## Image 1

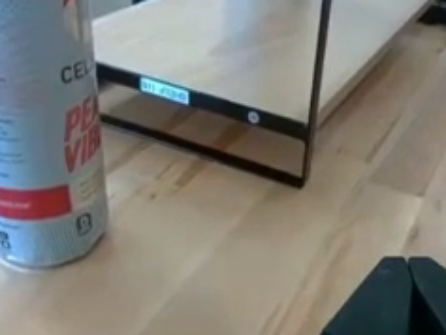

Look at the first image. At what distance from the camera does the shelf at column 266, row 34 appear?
19.1 inches
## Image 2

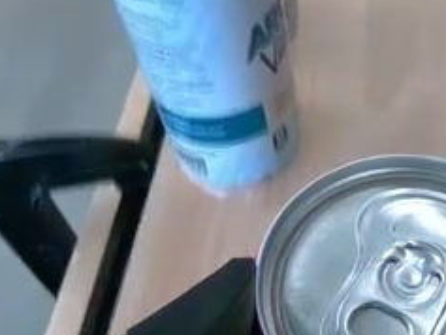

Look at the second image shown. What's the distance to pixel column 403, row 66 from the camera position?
11.6 inches
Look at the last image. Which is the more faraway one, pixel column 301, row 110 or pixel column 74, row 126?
pixel column 74, row 126
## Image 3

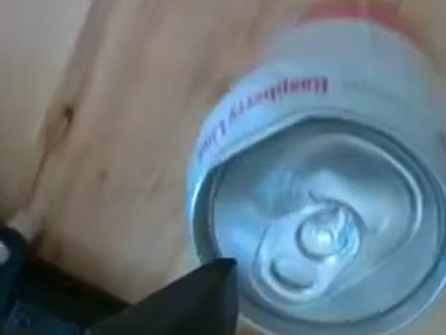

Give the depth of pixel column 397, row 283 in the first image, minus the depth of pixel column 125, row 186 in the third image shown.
-7.1 inches
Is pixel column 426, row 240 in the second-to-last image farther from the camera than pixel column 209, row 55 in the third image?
no
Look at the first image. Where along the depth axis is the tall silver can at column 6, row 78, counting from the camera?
10.3 inches
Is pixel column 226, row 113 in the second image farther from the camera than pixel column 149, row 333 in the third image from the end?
no
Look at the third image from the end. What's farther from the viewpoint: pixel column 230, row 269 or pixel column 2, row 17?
pixel column 230, row 269
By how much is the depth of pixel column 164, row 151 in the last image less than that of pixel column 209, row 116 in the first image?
7.6 inches
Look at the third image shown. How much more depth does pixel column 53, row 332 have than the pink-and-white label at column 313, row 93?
6.1 inches
